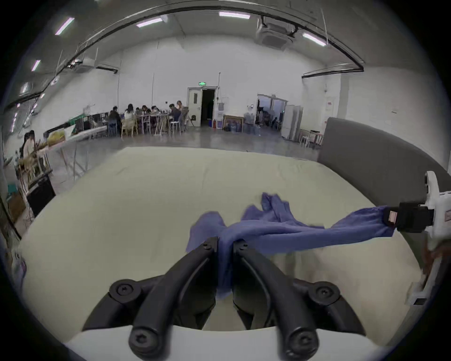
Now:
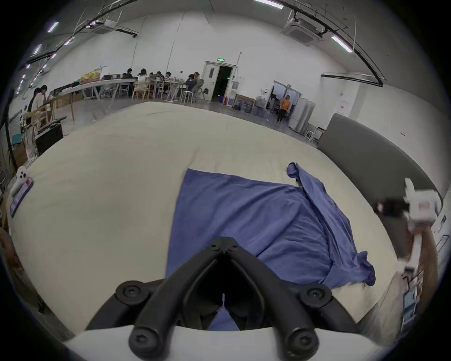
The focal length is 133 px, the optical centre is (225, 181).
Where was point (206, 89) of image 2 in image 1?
[194, 116]
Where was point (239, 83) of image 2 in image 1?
[224, 104]
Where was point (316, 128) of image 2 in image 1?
[309, 132]
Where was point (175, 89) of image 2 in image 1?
[162, 121]
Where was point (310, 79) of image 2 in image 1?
[292, 84]
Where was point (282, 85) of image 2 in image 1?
[266, 97]
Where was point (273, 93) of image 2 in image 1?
[259, 106]
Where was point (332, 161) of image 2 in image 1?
[337, 173]
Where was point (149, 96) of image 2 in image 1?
[138, 132]
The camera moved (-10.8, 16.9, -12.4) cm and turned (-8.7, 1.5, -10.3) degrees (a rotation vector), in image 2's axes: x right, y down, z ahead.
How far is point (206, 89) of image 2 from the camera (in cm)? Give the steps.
Match in image 1: (194, 116)
Lens distortion: too large to triangulate
Depth by eye ~ 567.0 cm
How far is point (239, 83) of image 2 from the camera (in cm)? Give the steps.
Match in image 1: (224, 104)
Lens distortion: too large to triangulate
Depth by eye ~ 563.4 cm
